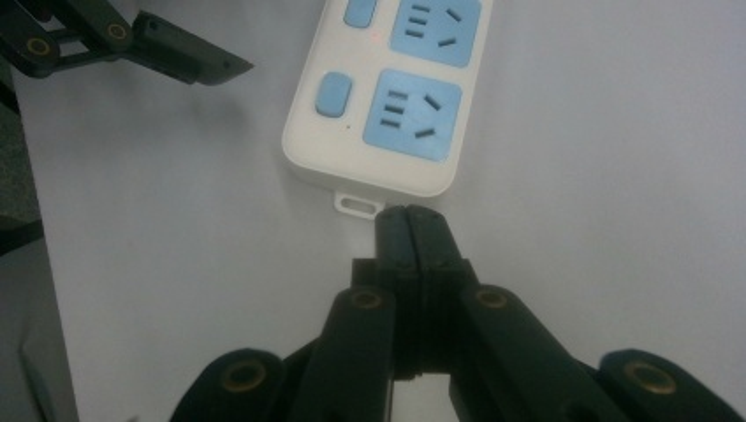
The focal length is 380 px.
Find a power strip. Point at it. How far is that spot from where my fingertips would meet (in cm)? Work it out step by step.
Where the fingertips would meet: pixel (402, 233), depth ≈ 11.2 cm
Power strip: pixel (382, 102), depth ≈ 15.5 cm
Ahead = object depth - fingertip depth = 15.5 - 11.2 = 4.3 cm
Right of the fingertips ≈ -0.5 cm
Down from the fingertips ≈ -5.0 cm
Distance = √(ahead² + right² + down²) = √(4.3² + (-0.5)² + (-5.0)²) = 6.6 cm
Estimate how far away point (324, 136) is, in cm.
15.3
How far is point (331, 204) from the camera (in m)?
0.177
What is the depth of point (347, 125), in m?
0.153
